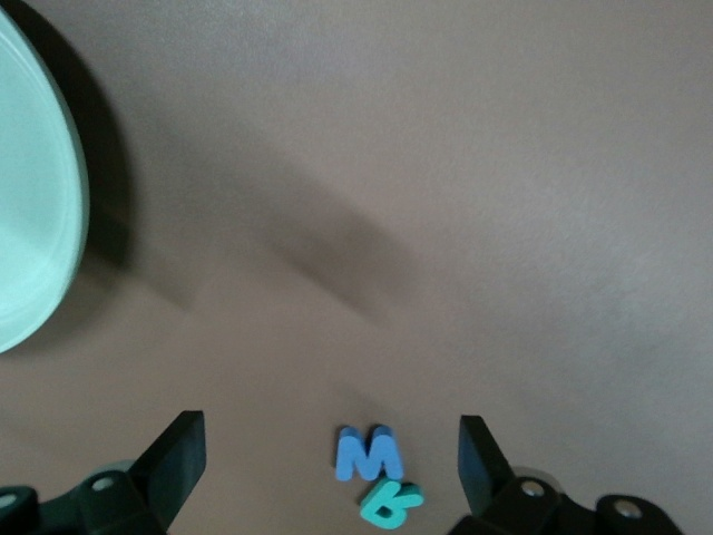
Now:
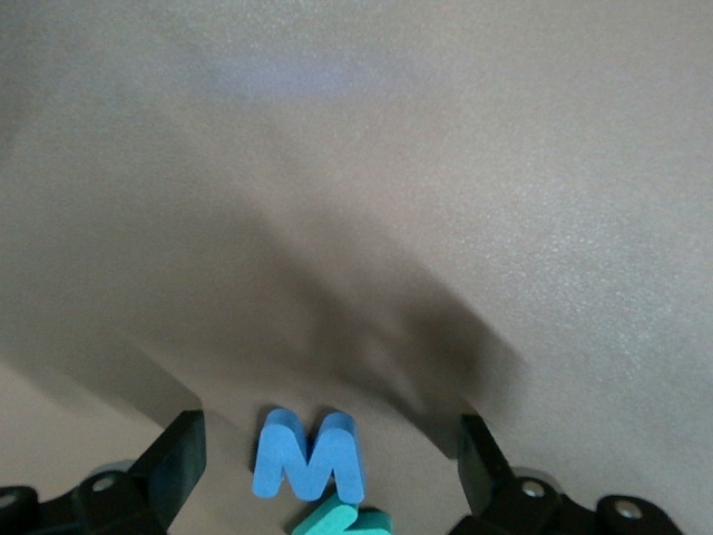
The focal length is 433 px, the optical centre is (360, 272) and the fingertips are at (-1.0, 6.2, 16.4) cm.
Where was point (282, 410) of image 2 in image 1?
[349, 428]
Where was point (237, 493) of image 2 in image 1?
[326, 481]
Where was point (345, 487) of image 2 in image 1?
[391, 470]
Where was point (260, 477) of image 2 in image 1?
[340, 470]
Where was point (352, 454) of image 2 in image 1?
[393, 449]
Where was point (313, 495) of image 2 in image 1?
[373, 476]
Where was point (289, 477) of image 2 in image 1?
[357, 467]
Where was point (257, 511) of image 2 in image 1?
[339, 491]
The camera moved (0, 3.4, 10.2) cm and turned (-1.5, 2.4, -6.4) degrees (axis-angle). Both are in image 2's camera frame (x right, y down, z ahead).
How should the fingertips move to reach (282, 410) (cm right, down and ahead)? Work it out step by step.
Match in image 1: (349, 428)
Lens distortion: small
Without the rotation = (349, 428) rotated by (1.5, -2.4, 6.4) degrees = (314, 413)
Disparity in x = 314 - 282 = 32 px
Pixels from centre = 314 - 360 = -46 px
Depth = (focal length * move right - pixels from centre * move ahead) / disparity = (433 * 0 - (-46) * 10.2) / 32 = (0 - (-469.2)) / 32 = 469.2 / 32 = 14.7 cm
Right of the camera = (x - centre x) * depth / focal length = (282 - 360) * 14.7 / 433 = -2.6 cm
Down from the camera = (y - centre y) * depth / focal length = (410 - 272) * 14.7 / 433 = 4.7 cm
Offset = (right, down, depth) - fingertips = (-2.6, 4.7, 14.7) - (-1.0, 6.2, 16.4) = (-1.6, -1.5, -1.7) cm
Would the fingertips close on that exact spot? maybe
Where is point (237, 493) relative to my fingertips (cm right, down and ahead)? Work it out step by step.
Match in image 1: (326, 481)
Lens distortion: small
Without the rotation = (326, 481) rotated by (1.5, -2.4, 6.4) degrees = (286, 462)
Disparity in x = 286 - 237 = 49 px
Pixels from centre = 286 - 360 = -74 px
Depth = (focal length * move right - pixels from centre * move ahead) / disparity = (433 * 0 - (-74) * 10.2) / 49 = (0 - (-754.8)) / 49 = 754.8 / 49 = 15.4 cm
Right of the camera = (x - centre x) * depth / focal length = (237 - 360) * 15.4 / 433 = -4.4 cm
Down from the camera = (y - centre y) * depth / focal length = (493 - 272) * 15.4 / 433 = 7.9 cm
Offset = (right, down, depth) - fingertips = (-4.4, 7.9, 15.4) - (-1.0, 6.2, 16.4) = (-3.4, 1.7, -1.0) cm
Would the fingertips close on that exact spot? maybe
